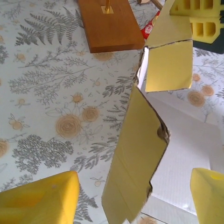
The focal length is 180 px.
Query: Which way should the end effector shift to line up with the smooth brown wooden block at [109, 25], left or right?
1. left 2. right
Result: 1
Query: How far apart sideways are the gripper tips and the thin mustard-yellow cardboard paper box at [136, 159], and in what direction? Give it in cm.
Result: Right by 0.1 cm
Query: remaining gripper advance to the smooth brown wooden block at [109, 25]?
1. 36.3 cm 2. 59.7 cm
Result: 1
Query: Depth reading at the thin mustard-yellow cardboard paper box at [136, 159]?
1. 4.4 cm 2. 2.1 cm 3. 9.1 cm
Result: 3
